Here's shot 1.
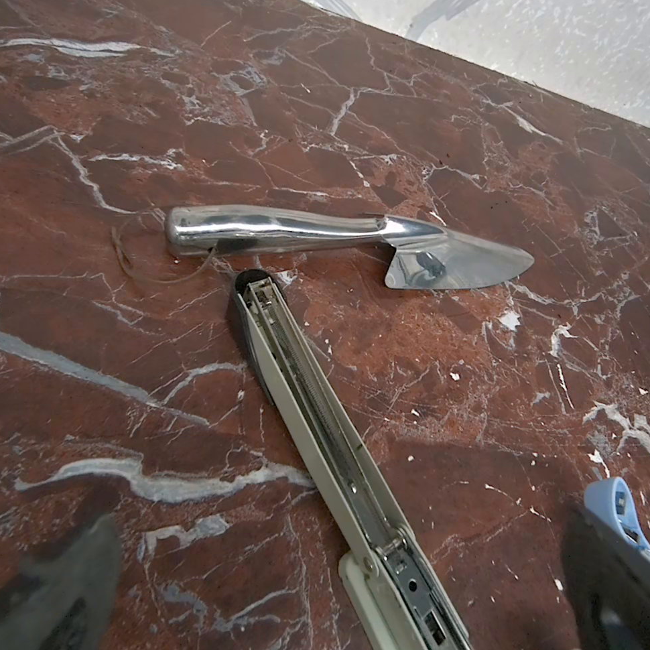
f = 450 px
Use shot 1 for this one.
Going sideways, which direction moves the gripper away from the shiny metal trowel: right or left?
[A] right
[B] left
B
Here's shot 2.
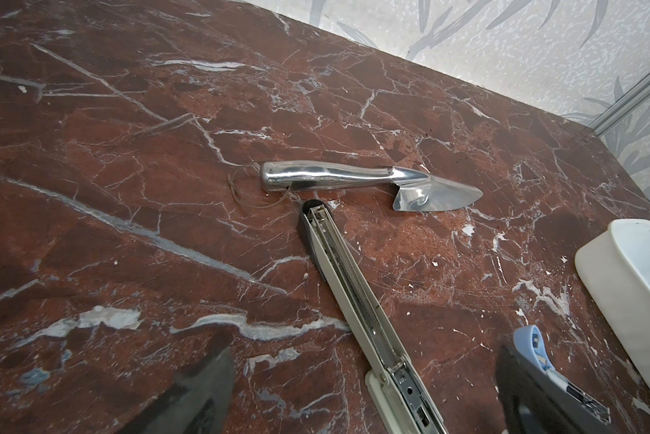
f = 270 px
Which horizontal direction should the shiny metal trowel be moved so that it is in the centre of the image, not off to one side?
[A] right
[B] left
B
